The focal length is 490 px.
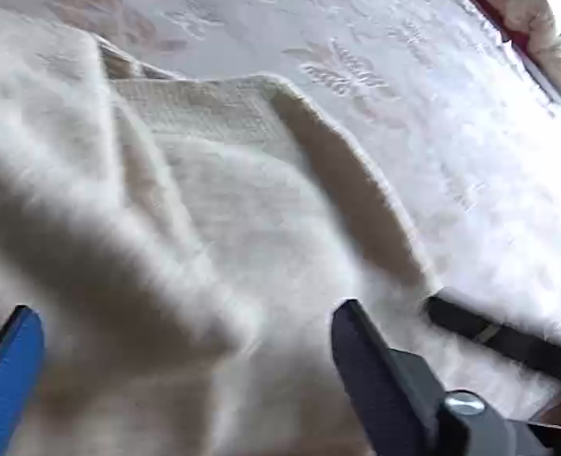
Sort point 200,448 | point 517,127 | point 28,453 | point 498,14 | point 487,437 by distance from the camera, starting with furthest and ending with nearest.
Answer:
point 498,14, point 517,127, point 200,448, point 28,453, point 487,437

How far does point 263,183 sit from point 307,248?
2.00 inches

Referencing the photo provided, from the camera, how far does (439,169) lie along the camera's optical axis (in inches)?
20.16

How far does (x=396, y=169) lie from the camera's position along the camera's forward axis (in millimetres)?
460

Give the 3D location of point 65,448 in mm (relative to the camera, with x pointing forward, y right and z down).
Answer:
(163, -79, 89)

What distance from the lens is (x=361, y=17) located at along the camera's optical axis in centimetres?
67.5

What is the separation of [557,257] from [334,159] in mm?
420

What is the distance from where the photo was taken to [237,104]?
35.6cm

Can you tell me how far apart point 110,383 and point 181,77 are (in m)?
0.251

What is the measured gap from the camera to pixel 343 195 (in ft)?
1.147

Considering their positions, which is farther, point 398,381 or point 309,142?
point 309,142

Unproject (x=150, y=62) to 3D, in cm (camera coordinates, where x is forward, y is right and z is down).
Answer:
(35.2, -9.8, -12.9)

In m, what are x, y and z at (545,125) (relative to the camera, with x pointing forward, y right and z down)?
(0.924, 0.583, -0.199)

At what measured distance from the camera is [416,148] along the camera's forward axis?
0.511 metres

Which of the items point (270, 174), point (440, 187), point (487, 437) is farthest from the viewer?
point (440, 187)

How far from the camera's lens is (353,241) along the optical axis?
0.334 m

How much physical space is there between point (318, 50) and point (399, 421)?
0.494 metres

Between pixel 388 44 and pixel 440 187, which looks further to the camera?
pixel 388 44

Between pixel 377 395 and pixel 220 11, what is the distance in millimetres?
448

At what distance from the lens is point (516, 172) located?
0.655 metres

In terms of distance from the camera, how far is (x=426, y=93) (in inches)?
24.65

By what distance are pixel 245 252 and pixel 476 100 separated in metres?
0.616

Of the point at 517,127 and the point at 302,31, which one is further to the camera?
the point at 517,127
